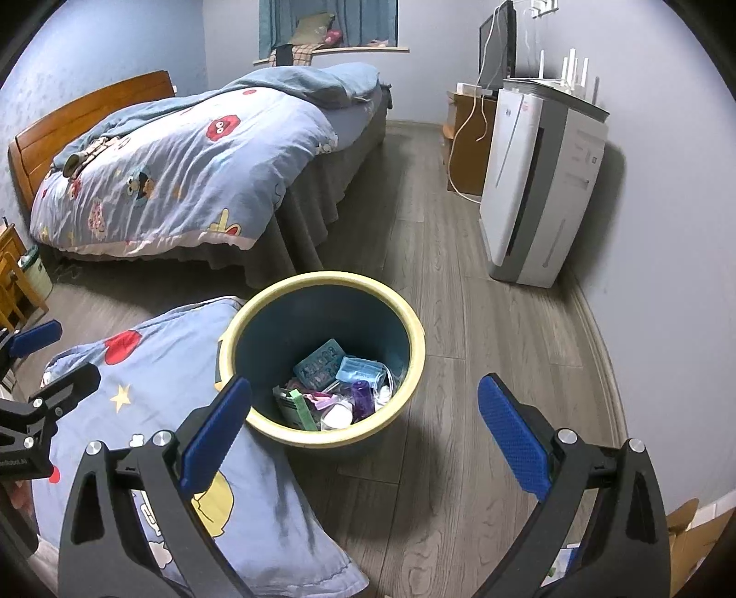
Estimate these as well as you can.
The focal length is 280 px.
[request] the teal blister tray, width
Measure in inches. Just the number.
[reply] 2.7
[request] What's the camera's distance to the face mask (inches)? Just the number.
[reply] 18.9
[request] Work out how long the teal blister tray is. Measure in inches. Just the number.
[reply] 3.9
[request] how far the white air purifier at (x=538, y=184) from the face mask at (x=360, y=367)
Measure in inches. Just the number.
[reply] 24.3
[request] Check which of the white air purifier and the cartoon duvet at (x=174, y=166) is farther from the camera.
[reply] white air purifier
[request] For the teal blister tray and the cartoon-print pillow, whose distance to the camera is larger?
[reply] teal blister tray
